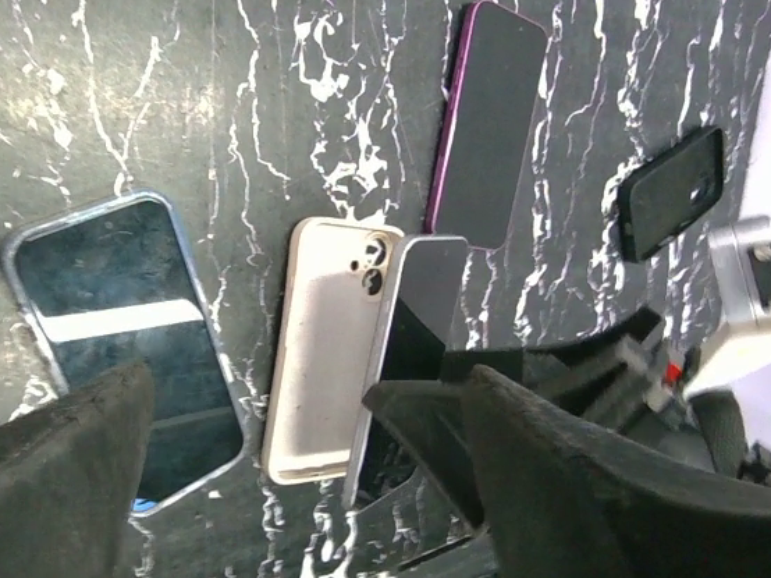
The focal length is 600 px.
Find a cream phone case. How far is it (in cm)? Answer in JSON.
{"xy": [340, 250], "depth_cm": 34.2}
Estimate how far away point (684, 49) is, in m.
0.500
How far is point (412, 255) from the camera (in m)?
0.338
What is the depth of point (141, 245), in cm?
26.7
